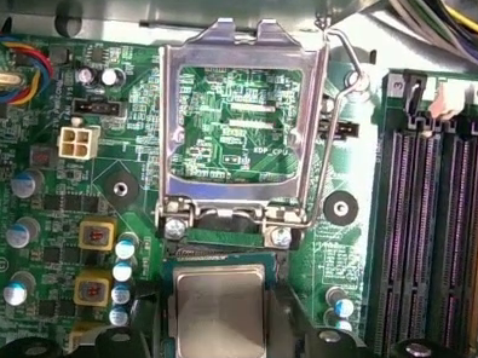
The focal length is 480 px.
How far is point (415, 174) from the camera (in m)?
0.158
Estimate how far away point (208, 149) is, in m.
0.162
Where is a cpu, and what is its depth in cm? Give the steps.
Position in the image: (222, 316)
Edge pixels: (174, 314), (264, 313)
Span in the image = √((264 − 174)² + (314 − 313)²) = 90 px
True span ≈ 2.9 cm
Depth = focal length × true span ÷ span in the image = 480 × 2.9 ÷ 90 = 15.5 cm
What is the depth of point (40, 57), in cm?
13.1
